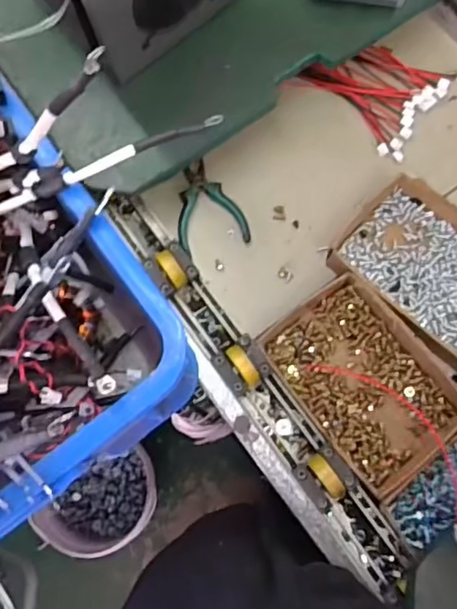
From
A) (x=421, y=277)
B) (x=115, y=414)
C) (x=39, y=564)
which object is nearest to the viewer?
(x=115, y=414)

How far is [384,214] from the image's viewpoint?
738 mm

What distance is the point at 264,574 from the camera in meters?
0.481

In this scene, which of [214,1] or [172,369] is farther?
[214,1]

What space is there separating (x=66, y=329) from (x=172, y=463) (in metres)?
0.998

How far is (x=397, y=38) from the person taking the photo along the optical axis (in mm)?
802

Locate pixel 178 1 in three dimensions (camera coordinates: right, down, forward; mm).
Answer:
(-59, -354, 645)

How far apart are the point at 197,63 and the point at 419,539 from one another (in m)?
0.616

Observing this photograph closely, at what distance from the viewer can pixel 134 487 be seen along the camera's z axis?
127.6 centimetres

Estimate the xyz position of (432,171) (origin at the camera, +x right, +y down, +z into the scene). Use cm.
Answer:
(27.2, -17.9, 75.4)

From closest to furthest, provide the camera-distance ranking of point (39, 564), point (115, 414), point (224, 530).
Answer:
1. point (115, 414)
2. point (224, 530)
3. point (39, 564)

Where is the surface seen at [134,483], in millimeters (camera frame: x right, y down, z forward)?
(-201, 378, 1278)

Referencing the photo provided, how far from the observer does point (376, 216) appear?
738mm

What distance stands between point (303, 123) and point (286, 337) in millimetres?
297

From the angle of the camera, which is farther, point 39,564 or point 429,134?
point 39,564

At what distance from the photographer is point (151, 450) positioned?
4.470 feet

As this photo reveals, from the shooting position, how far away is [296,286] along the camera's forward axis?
72.8 centimetres

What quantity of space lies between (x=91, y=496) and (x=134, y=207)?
30.62 inches

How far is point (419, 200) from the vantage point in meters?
0.737

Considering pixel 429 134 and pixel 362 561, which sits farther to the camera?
pixel 429 134

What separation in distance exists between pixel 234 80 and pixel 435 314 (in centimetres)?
38.3

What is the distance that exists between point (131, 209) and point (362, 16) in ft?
1.287

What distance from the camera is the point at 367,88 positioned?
0.795 metres
